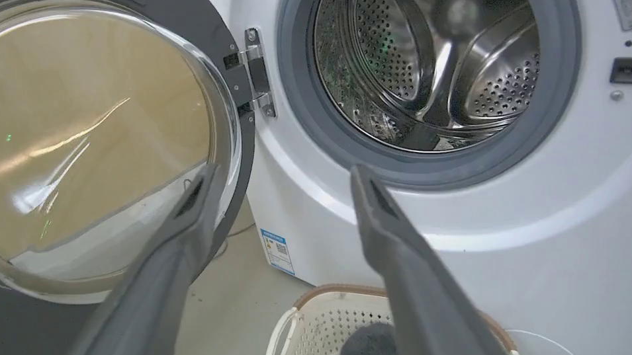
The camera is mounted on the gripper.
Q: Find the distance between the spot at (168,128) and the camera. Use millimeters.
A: 417 millimeters
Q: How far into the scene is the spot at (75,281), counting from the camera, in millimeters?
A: 384 millimeters
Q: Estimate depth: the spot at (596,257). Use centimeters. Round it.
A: 36 centimeters
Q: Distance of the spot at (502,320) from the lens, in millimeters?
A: 470 millimeters
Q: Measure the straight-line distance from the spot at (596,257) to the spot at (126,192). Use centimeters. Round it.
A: 54 centimeters
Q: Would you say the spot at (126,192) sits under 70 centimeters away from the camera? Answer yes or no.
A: yes
